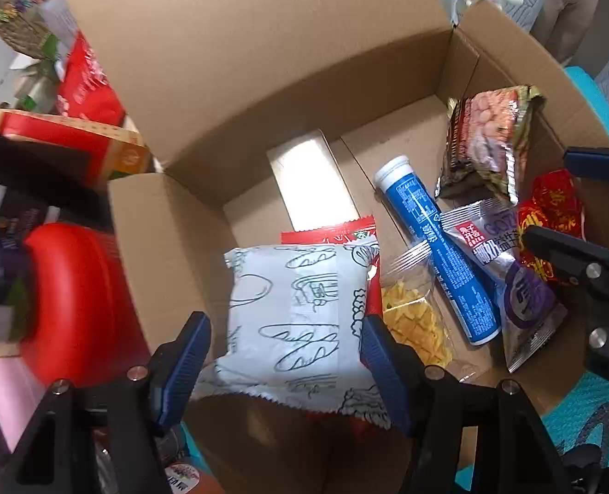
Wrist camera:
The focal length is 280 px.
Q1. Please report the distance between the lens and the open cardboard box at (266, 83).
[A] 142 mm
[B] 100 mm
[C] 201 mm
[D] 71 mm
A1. A

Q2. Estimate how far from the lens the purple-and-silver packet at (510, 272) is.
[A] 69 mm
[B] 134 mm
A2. B

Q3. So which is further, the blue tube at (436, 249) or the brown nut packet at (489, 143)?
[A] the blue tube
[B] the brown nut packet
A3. A

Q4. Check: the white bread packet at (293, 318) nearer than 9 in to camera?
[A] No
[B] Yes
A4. B

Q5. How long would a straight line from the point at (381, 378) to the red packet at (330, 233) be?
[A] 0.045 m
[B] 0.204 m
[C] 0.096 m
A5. C

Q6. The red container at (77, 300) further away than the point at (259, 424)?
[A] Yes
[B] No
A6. B

